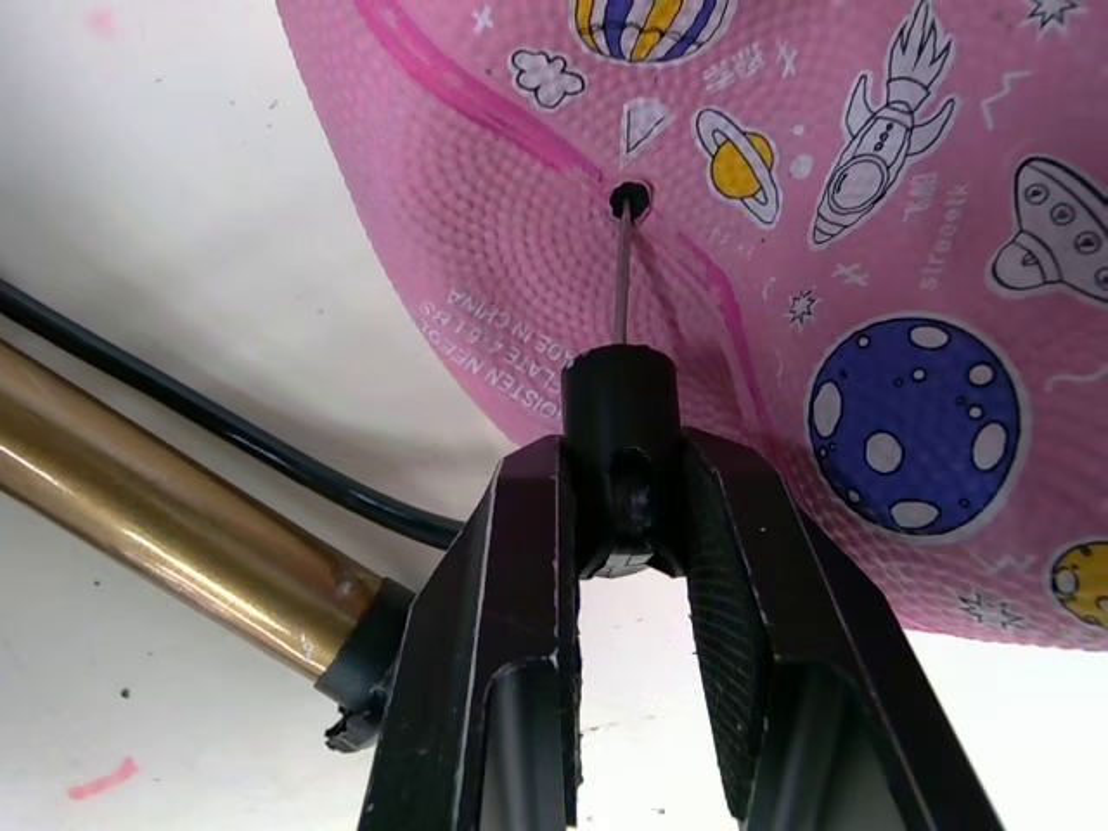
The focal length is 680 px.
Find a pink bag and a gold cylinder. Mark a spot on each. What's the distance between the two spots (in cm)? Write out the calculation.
Pink bag: at (871, 276), depth ≈ 8.9 cm
Gold cylinder: at (78, 463), depth ≈ 15.6 cm
Gap in the image plane ≈ 15.5 cm
Depth gap = 15.6 − 8.9 = 6.7 cm
Distance = √(gap in the image plane² + depth gap²) = √(15.5² + 6.7²) = 16.9 cm
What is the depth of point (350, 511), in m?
0.182
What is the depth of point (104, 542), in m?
0.158
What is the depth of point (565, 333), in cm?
11.7
